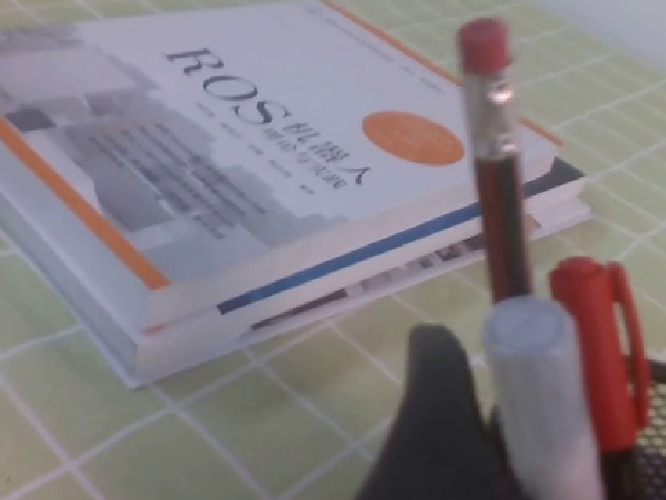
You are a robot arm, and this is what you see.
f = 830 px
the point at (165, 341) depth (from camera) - 11.1 inches
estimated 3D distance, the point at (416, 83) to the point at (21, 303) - 10.0 inches
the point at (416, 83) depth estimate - 18.2 inches
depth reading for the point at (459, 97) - 18.3 inches
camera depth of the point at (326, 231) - 12.8 inches
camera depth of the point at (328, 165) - 14.4 inches
